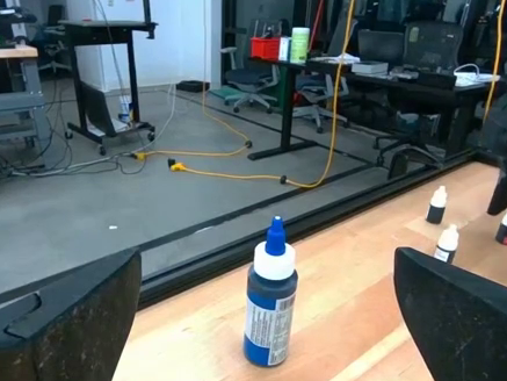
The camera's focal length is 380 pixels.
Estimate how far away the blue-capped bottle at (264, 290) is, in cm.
25.3
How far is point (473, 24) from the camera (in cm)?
296.0
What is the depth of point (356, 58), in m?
2.496
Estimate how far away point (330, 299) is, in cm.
35.1
